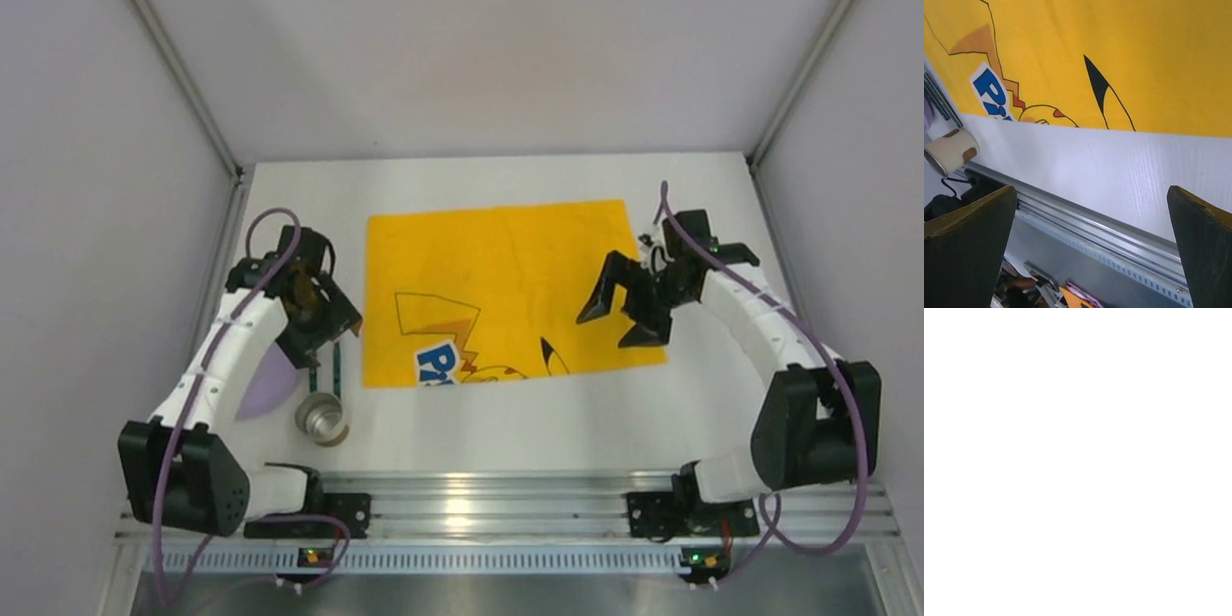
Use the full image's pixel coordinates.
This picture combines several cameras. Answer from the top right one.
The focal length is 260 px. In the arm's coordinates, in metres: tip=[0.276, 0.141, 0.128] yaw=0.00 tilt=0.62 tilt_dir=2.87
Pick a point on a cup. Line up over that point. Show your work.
Cup: pixel (950, 152)
Spot straight below the gripper: (1166, 108)
Error right in the image ≈ -0.381 m
Error up in the image ≈ -0.209 m
Image right, in the arm's axes = (cos(yaw), sin(yaw)) = (cos(0.00), sin(0.00)) = (1.000, 0.000)
Image up, in the arm's axes = (-sin(yaw), cos(yaw)) = (0.000, 1.000)
Move = error right × image right + error up × image up = -0.381 × (1.000, 0.000) + (-0.209) × (0.000, 1.000) = (-0.381, -0.209) m
Target = tip + move = (0.276, 0.141) + (-0.381, -0.209) = (-0.105, -0.068) m
Distance to move = √((-0.381)² + (-0.209)²) = 0.435 m
Lined up before moving (within 0.02 m)? 0.435 ≥ 0.02, so no
